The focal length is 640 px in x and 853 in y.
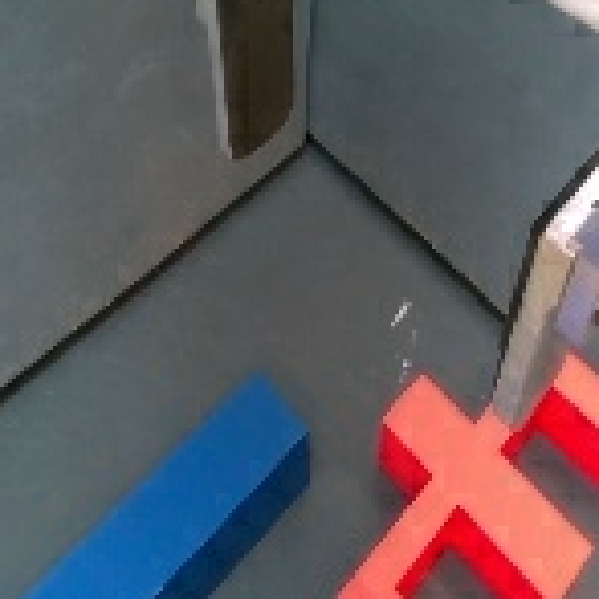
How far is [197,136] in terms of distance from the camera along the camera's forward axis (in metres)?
0.405

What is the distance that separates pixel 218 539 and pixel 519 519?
133 mm

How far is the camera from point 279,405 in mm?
302

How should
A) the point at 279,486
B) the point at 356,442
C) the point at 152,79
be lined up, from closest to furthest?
1. the point at 279,486
2. the point at 356,442
3. the point at 152,79

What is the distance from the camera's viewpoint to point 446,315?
0.374 m

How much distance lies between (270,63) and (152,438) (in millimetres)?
205

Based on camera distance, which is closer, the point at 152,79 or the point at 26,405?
the point at 26,405

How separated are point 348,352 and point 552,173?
0.447 feet

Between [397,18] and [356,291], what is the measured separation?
13.5 centimetres

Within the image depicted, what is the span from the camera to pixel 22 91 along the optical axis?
1.174 ft

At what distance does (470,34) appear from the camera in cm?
37.9

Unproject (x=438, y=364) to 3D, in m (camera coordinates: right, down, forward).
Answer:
(0.078, 0.028, 0.356)

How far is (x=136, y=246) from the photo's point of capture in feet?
1.264

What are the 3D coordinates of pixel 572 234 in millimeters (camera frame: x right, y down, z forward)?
(49, -9, 113)

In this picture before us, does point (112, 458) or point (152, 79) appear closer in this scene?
point (112, 458)

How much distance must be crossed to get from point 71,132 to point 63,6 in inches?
2.05

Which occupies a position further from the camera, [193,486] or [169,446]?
[169,446]

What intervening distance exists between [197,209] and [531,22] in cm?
21.1

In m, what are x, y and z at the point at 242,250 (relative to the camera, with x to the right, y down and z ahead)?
(-0.035, -0.022, 0.406)

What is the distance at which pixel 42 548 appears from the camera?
30.9 cm

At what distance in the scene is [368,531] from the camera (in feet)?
1.003

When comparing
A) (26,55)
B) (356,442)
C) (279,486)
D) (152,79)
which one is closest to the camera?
(279,486)

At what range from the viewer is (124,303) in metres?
0.386
